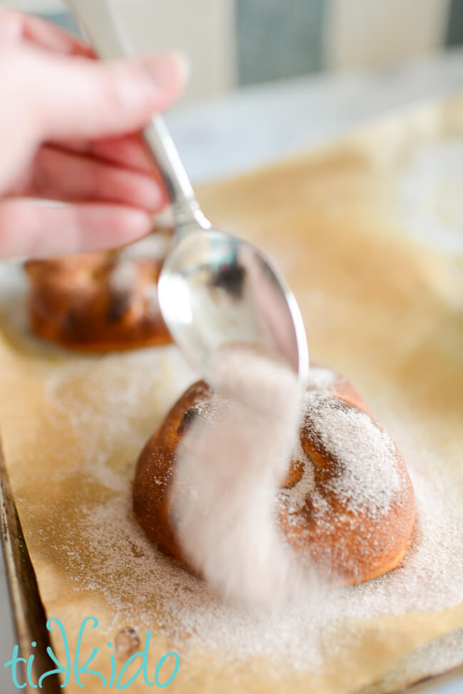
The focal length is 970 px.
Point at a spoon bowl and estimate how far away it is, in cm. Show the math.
Location: (227, 300)
Edges: (167, 257), (307, 357)
Size in pixels = sqrt((307 - 167)^2 + (357 - 257)^2) = 172 px
Actual size ≈ 4.4 cm
Depth = focal length * actual size / size in pixels = 970 * 4.4 / 172 = 24.8 cm
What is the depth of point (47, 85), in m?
0.235
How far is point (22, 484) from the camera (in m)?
0.239
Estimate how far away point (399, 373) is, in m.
0.277
